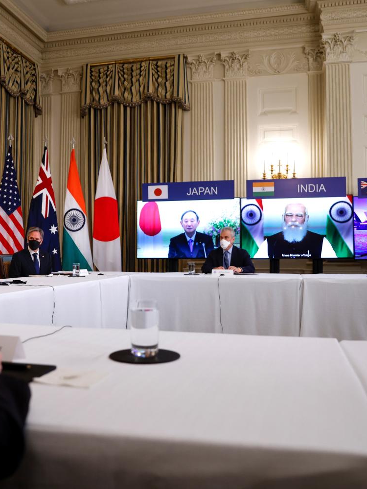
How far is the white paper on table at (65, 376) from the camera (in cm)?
92.5
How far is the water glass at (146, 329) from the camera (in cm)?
108.6
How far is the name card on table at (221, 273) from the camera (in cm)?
460.2
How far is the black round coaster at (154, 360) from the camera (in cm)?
109.1
